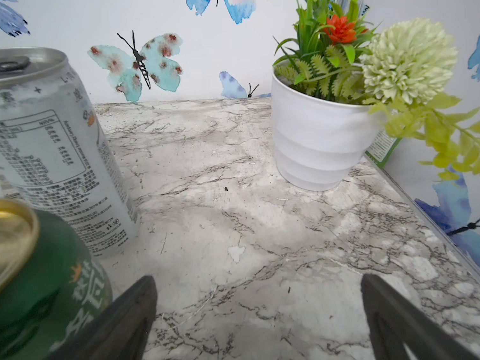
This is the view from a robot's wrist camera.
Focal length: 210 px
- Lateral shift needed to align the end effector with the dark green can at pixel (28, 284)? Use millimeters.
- left: 75 mm
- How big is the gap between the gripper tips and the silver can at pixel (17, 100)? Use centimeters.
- 13.9 cm
